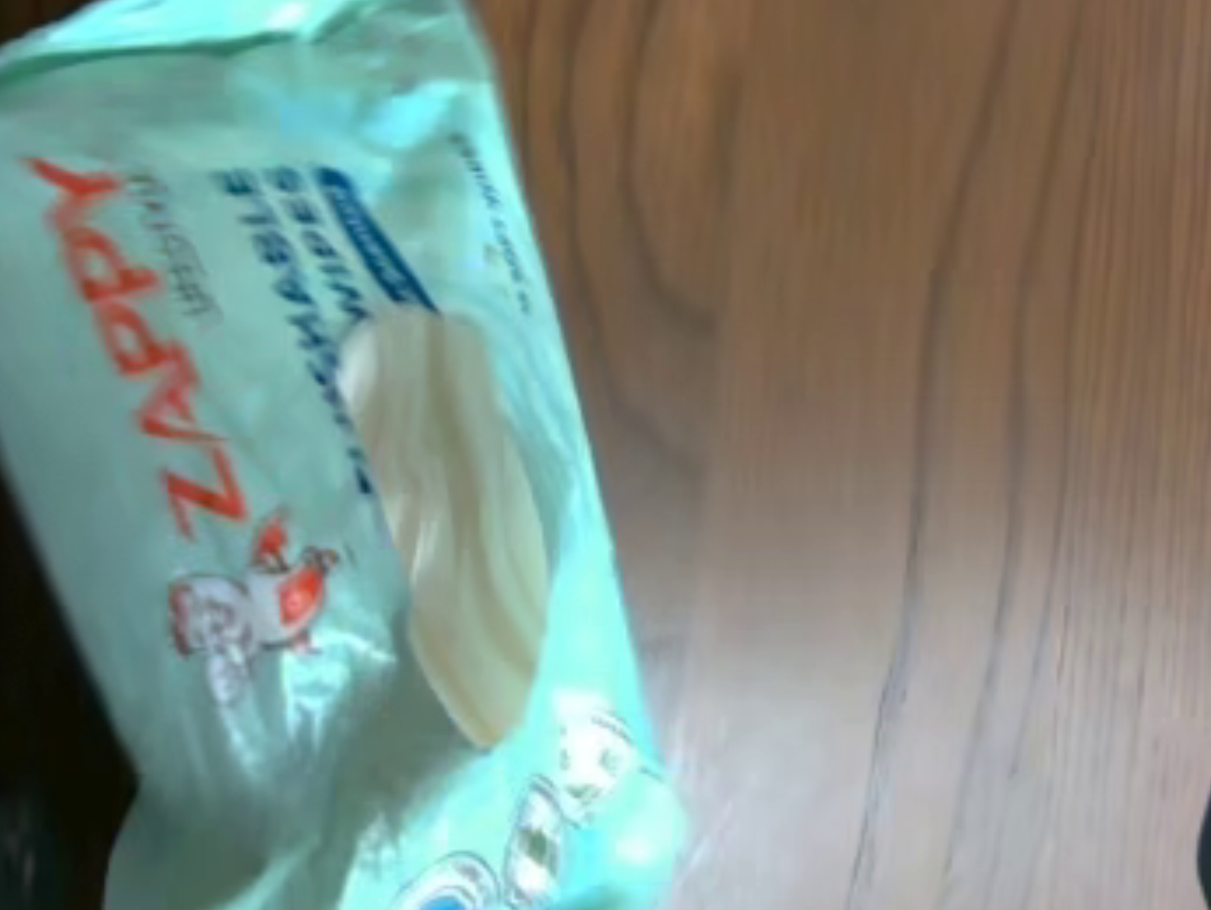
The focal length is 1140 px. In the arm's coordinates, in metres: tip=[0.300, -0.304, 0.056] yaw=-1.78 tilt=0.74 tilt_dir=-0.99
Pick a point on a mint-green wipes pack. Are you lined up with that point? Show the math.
Mint-green wipes pack: pixel (320, 421)
Spot straight below the gripper: (484, 806)
Offset right in the picture ~ -0.018 m
Offset up in the picture ~ 0.037 m
Picture right, in the arm's axes = (cos(yaw), sin(yaw)) = (cos(-1.78), sin(-1.78)) = (-0.208, -0.978)
Picture up, in the arm's axes = (-sin(yaw), cos(yaw)) = (0.978, -0.208)
Move = offset right * picture right + offset up * picture up = -0.018 * (-0.208, -0.978) + 0.037 * (0.978, -0.208) = (0.040, 0.010) m
New position = tip + move = (0.300, -0.304) + (0.040, 0.010) = (0.340, -0.294) m
Distance to move = sqrt(0.040**2 + 0.010**2) = 0.041 m
Lined up (within 0.02 m)? 0.041 >= 0.02, so no
